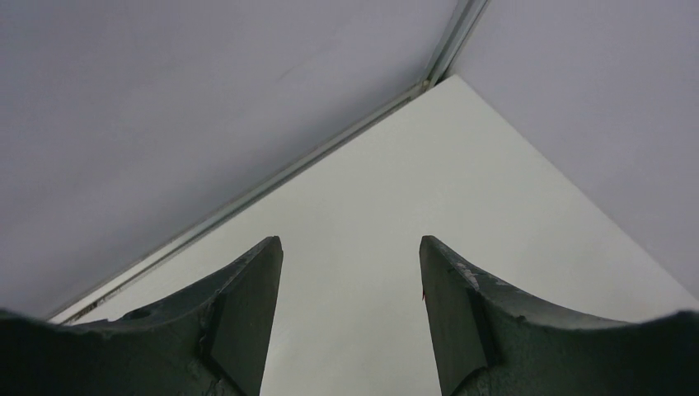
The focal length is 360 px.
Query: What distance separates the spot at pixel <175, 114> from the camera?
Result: It's roughly 29.1cm from the lens.
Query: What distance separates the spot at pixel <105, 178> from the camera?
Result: It's roughly 29.0cm from the lens.
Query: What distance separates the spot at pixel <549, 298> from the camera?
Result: It's roughly 46.2cm from the lens.
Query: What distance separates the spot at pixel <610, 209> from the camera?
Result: It's roughly 53.3cm from the lens.
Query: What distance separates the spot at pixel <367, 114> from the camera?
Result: It's roughly 57.0cm from the lens.
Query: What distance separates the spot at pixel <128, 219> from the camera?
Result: It's roughly 35.4cm from the lens.
